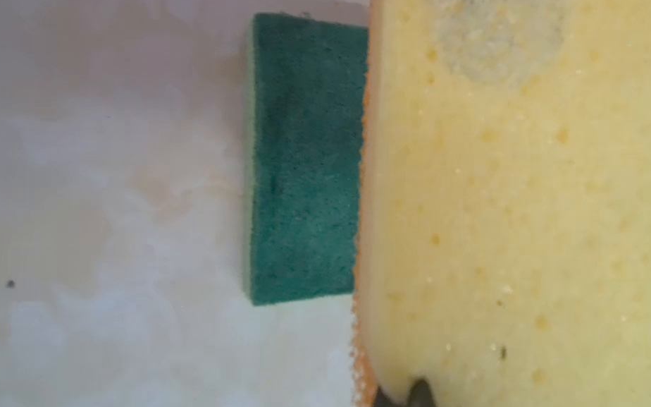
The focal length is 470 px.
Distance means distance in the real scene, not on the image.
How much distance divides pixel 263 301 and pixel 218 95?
0.086 m

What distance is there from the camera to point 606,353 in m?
0.090

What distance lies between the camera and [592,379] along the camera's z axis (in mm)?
91

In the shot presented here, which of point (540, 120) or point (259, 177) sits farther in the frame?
point (259, 177)

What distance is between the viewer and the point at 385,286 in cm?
8.6

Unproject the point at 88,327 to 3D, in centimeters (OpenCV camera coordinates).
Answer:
(-8.8, 4.2, 20.5)

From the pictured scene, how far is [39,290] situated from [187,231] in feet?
0.174

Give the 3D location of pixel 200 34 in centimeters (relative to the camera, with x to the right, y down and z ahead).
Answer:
(-5.4, -7.1, 21.4)

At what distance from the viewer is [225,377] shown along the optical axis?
22.1cm

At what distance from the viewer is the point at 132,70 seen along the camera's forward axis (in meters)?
0.207

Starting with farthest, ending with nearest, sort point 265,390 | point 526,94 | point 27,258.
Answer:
point 265,390, point 27,258, point 526,94

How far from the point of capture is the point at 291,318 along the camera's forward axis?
0.752 ft

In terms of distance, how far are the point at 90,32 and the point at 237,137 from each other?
0.226 ft

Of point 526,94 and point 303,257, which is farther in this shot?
point 303,257

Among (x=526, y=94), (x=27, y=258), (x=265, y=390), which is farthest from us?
(x=265, y=390)

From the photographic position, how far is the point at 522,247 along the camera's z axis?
0.282ft

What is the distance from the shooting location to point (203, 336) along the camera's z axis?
218mm

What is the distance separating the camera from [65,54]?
20.0 cm

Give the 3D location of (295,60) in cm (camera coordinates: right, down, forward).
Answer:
(-1.2, -5.9, 20.5)

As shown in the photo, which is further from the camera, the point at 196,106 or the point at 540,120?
the point at 196,106

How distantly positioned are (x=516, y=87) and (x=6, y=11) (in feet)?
0.647

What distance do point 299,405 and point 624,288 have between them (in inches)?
6.78

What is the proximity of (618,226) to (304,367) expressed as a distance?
17.2 cm
